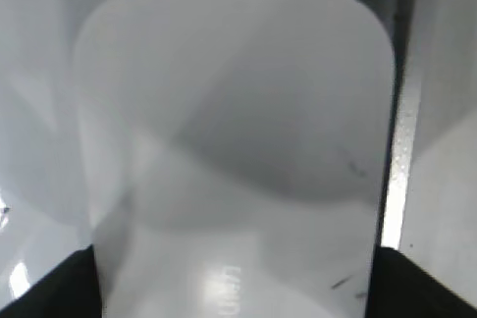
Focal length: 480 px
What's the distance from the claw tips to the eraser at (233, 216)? about 28mm
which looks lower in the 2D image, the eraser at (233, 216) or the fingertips the fingertips
